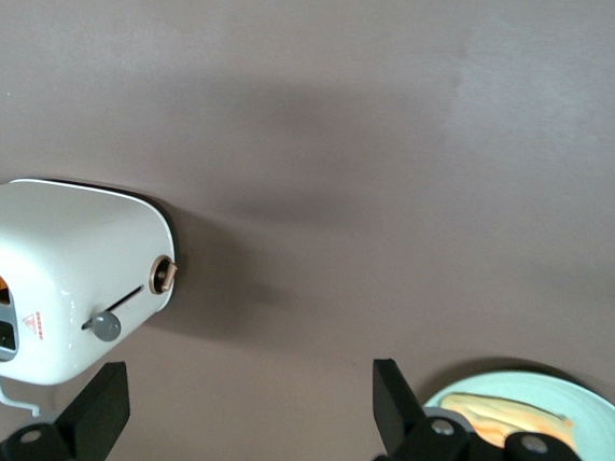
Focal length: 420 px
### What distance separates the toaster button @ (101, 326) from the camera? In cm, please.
about 31.8 cm

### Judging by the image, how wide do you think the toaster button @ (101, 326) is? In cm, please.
about 2.5 cm

